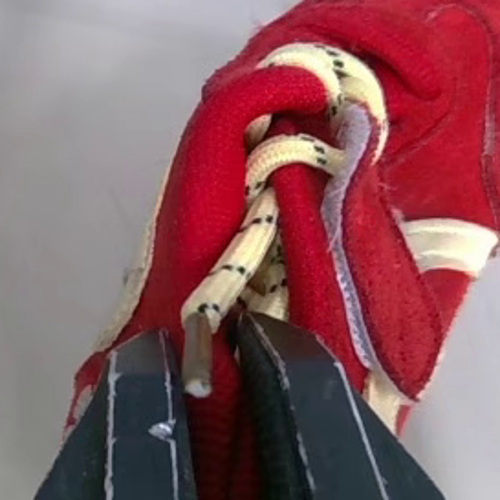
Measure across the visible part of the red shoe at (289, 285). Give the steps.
Actual span ≈ 4.9 cm
Endpoints: (156, 215), (436, 363)
Span in the image = √((436 - 156)² + (363 - 215)²) = 317 px
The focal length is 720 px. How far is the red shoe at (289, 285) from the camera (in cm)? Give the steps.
Depth = focal length · actual span / span in the image = 720 · 4.9 / 317 = 11.1 cm
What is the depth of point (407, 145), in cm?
12.7
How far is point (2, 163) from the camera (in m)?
0.18
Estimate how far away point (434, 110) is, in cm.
13.0
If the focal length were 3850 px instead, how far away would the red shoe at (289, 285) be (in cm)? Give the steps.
Depth = focal length · actual span / span in the image = 3850 · 4.9 / 317 = 59.5 cm
